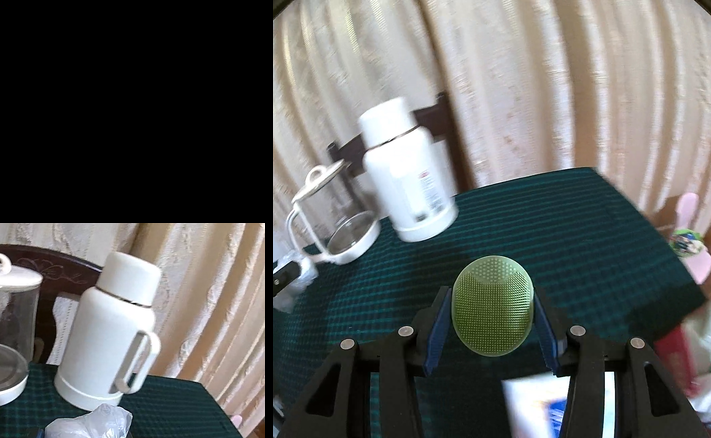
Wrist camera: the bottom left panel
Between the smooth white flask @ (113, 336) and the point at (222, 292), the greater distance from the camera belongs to the point at (222, 292).
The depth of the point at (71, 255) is 19.7 inches.
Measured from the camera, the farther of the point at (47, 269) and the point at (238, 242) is the point at (238, 242).
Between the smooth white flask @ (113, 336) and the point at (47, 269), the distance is 11.6 inches.
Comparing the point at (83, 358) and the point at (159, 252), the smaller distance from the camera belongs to the point at (83, 358).
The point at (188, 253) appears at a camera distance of 24.6 inches.
